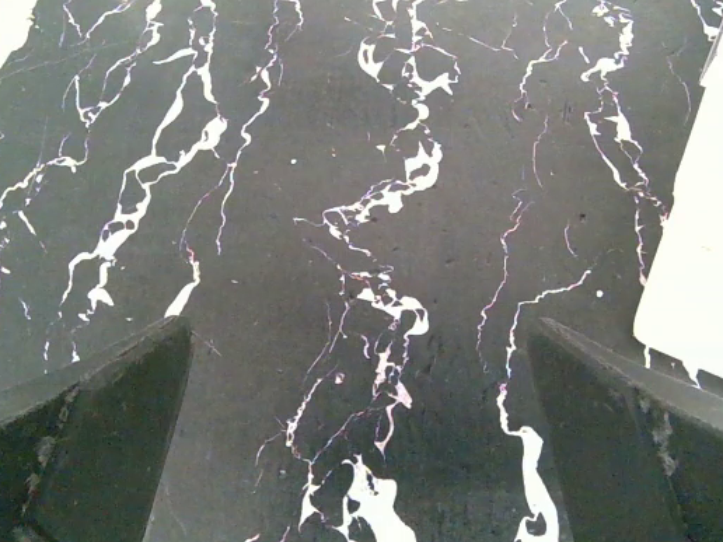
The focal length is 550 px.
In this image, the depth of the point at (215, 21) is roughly 31.1 cm.
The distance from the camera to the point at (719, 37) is 26.2 cm.
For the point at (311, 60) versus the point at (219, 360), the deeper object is the point at (311, 60).
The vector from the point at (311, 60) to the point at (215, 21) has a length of 7.0 cm.
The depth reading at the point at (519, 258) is 22.3 cm.
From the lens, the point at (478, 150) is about 24.9 cm away.
